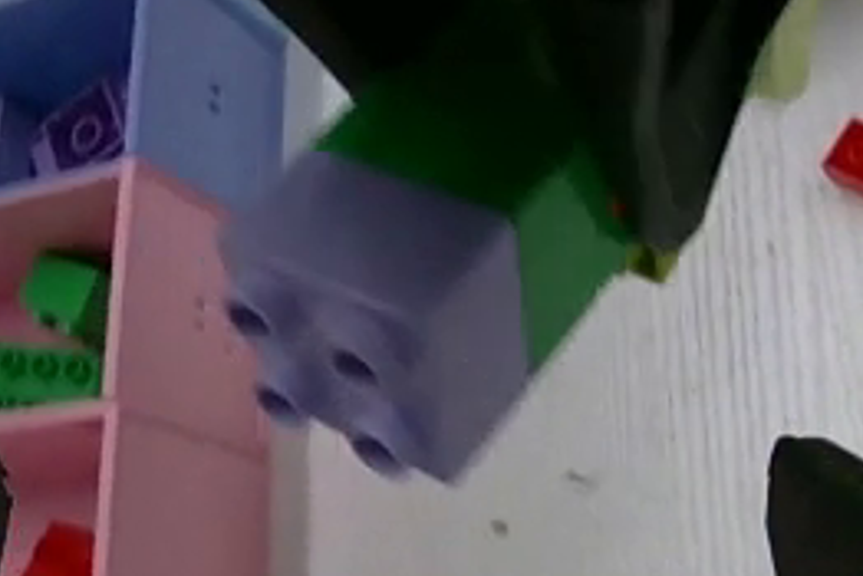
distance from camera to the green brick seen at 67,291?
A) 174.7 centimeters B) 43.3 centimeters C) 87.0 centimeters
B) 43.3 centimeters
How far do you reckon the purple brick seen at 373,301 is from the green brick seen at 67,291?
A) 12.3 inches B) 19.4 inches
A) 12.3 inches
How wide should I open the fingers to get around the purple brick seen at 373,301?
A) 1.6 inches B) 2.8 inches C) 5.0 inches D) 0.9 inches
A) 1.6 inches
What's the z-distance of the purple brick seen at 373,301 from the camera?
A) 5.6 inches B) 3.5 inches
A) 5.6 inches
